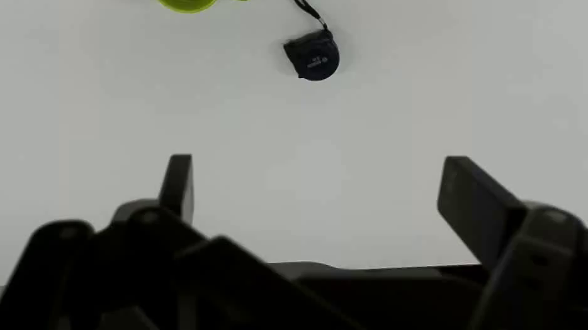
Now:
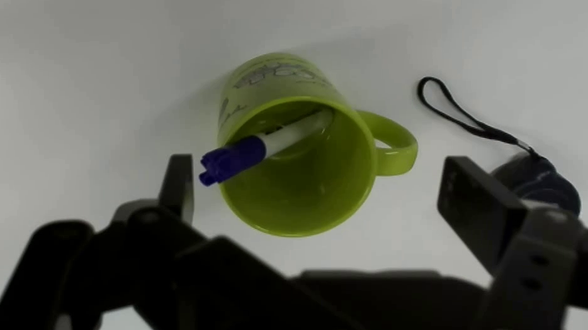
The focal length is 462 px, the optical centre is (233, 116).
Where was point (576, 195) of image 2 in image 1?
[337, 58]
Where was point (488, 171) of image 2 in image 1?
[303, 33]
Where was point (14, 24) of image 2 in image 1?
out of view
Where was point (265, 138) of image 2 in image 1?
out of view
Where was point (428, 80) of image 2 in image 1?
out of view
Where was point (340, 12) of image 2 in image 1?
out of view
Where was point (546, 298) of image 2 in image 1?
on the gripper
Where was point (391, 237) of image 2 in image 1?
[240, 55]
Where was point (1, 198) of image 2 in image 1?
out of view
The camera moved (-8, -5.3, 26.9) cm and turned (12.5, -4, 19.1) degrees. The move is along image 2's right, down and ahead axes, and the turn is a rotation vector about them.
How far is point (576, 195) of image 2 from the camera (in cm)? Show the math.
Same point in image 1: (337, 58)
Lens distortion: small
Without the rotation = (337, 58) rotated by (-12.5, 4, -19.1) degrees = (361, 121)
Parallax in x = 361 - 576 = -215 px
Pixels from centre = 361 - 233 = 128 px
Depth = (focal length × move right - pixels from centre × move ahead) / parallax = (462 × (-8) - 128 × 26.9) / (-215) = (-3696 - 3443.2) / (-215) = -7139.2 / (-215) = 33.2 cm
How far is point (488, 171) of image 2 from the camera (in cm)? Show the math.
Same point in image 1: (303, 33)
Lens distortion: small
Without the rotation = (303, 33) rotated by (-12.5, 4, -19.1) degrees = (320, 109)
Parallax in x = 320 - 488 = -168 px
Pixels from centre = 320 - 233 = 87 px
Depth = (focal length × move right - pixels from centre × move ahead) / parallax = (462 × (-8) - 87 × 26.9) / (-168) = (-3696 - 2340.3) / (-168) = -6036.3 / (-168) = 35.9 cm
